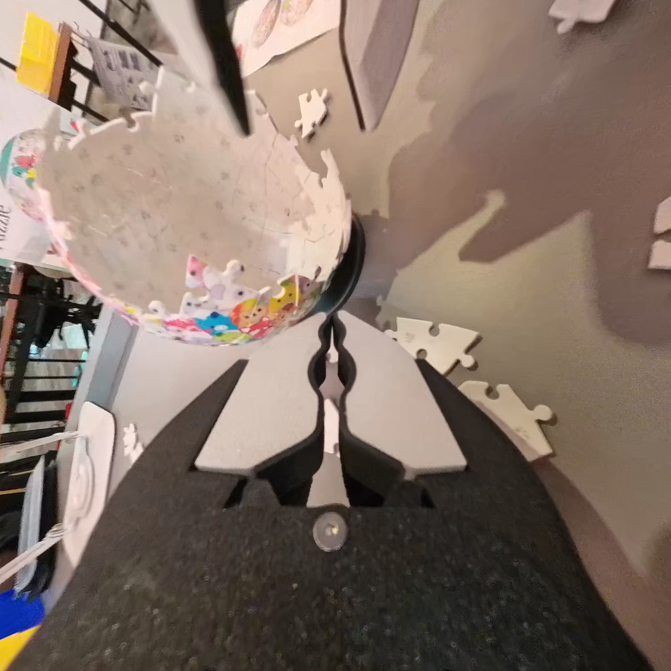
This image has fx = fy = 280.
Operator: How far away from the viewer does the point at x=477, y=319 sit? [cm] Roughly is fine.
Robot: 13cm.
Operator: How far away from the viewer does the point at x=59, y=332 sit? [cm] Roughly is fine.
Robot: 295cm.
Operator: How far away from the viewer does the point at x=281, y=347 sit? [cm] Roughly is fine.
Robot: 10cm.
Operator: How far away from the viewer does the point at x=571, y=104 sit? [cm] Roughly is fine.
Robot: 12cm.
